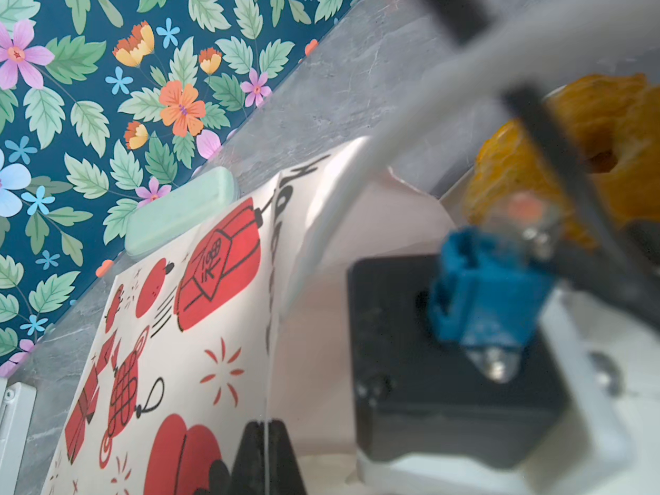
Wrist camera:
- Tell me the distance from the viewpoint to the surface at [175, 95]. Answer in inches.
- 19.5 in.
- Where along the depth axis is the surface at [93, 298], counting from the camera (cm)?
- 46.2 cm.
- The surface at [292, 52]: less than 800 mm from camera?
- Yes.
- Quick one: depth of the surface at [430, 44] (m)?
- 0.495 m.
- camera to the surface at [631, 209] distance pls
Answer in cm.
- 21.5 cm.
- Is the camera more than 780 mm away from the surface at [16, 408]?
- No.
